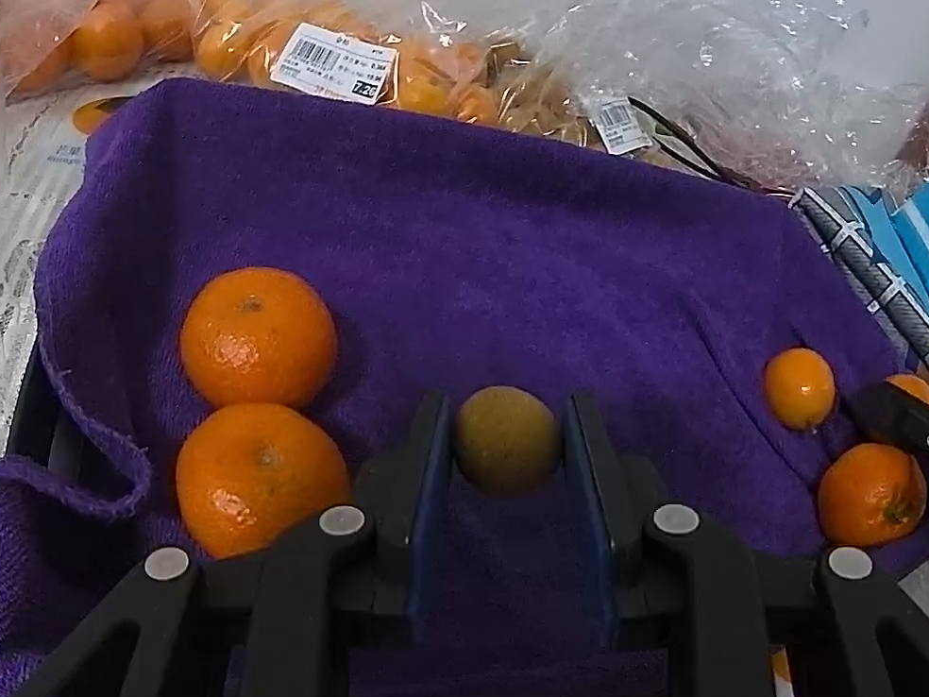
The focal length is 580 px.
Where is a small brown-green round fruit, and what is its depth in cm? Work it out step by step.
Position in the image: (506, 435)
Endpoints: (507, 386), (507, 495)
Apparent size = 495 − 386 = 109 px
Physical size ≈ 2.2 cm
Distance from the camera = focal length × physical size / apparent size = 580 × 2.2 / 109 = 11.7 cm
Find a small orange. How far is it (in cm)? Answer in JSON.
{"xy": [255, 470], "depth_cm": 10.5}
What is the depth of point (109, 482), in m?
0.096
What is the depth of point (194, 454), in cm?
10.5
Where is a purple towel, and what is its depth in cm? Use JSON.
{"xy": [464, 257], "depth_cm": 22.6}
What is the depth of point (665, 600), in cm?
6.5
